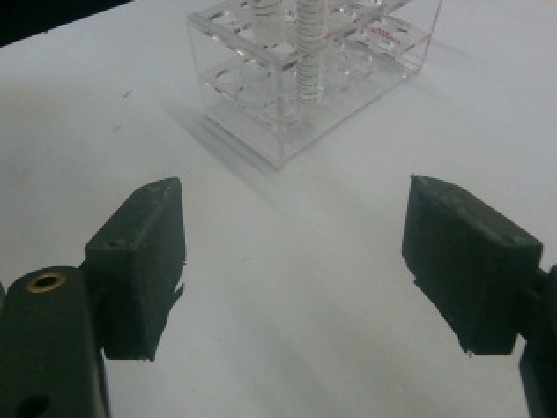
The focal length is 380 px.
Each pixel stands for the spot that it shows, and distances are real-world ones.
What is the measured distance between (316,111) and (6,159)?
21.7cm

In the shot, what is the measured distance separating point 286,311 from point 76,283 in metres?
0.130

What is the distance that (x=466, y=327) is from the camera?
81 mm

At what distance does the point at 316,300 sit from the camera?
0.188 m

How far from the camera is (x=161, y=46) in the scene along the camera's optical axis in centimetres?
34.2

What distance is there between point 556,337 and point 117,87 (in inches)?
12.68

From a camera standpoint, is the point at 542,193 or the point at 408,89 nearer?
the point at 542,193

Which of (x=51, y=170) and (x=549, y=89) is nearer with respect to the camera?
(x=51, y=170)

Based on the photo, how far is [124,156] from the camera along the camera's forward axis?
255mm

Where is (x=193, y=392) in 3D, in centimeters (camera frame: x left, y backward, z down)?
(3.7, -16.3, 7.9)

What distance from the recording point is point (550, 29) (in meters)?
0.336

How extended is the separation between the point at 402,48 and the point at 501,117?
83 millimetres

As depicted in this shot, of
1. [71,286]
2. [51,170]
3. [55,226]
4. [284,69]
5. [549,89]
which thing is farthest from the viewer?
[549,89]

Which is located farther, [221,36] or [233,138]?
[233,138]

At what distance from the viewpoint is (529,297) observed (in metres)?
0.072

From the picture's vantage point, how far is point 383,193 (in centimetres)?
22.9

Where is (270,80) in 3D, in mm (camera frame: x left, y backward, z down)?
(4, -204, -69)

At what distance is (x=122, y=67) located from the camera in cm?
32.2

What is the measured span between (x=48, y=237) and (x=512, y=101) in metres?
0.319

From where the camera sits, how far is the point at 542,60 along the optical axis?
1.008ft

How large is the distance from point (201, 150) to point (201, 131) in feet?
0.064

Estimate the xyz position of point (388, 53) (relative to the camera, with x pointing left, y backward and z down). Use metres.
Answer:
(-0.077, -0.271, -0.109)

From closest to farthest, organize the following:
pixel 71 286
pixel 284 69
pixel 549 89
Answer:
1. pixel 71 286
2. pixel 284 69
3. pixel 549 89
